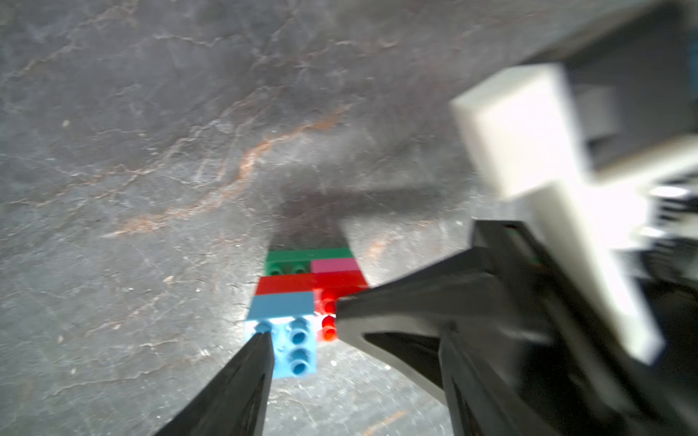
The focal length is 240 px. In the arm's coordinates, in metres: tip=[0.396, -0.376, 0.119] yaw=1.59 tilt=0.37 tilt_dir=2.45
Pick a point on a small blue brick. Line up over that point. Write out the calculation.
Small blue brick: pixel (291, 340)
Spot straight below the gripper: (334, 297)
Error right in the picture ~ -0.023 m
Error up in the picture ~ -0.008 m
Picture right, in the arm's axes = (cos(yaw), sin(yaw)) = (cos(1.59), sin(1.59)) = (-0.019, 1.000)
Picture up, in the arm's axes = (-sin(yaw), cos(yaw)) = (-1.000, -0.019)
Move = error right * picture right + error up * picture up = -0.023 * (-0.019, 1.000) + (-0.008) * (-1.000, -0.019) = (0.008, -0.023) m
Target = tip + move = (0.396, -0.376) + (0.008, -0.023) = (0.404, -0.399) m
Distance to move = sqrt(0.008**2 + (-0.023)**2) = 0.024 m
Lined up already (within 0.02 m)? 0.024 >= 0.02, so no
